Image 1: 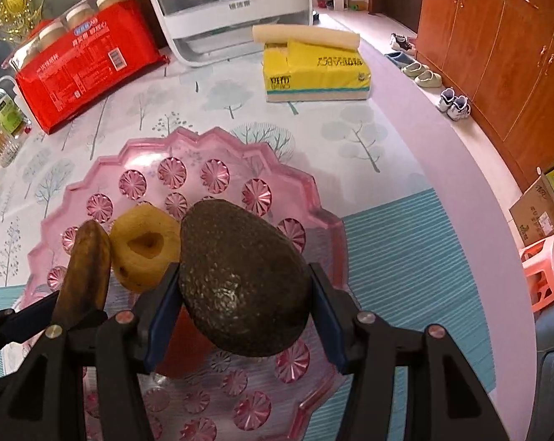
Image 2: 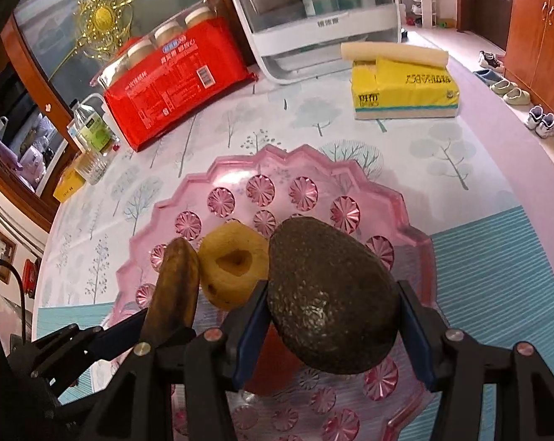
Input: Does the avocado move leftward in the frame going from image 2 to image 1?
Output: yes
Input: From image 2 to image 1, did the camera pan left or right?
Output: right
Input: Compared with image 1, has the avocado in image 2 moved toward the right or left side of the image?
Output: right
